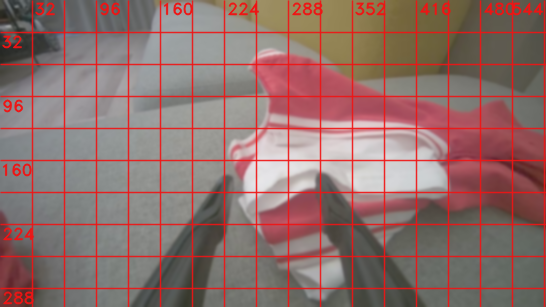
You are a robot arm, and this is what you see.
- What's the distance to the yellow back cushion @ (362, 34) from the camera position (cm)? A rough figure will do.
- 52 cm
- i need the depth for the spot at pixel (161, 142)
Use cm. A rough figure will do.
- 22 cm
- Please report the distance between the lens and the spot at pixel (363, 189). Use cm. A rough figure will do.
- 12 cm
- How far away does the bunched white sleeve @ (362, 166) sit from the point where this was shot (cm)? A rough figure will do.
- 14 cm
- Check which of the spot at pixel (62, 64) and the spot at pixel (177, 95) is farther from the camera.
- the spot at pixel (62, 64)
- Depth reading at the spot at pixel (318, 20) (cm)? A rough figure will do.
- 66 cm
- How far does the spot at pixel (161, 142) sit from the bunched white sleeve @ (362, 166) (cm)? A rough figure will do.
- 20 cm
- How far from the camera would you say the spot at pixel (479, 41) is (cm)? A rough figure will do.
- 51 cm
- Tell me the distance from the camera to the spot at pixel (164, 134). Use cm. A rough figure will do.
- 23 cm
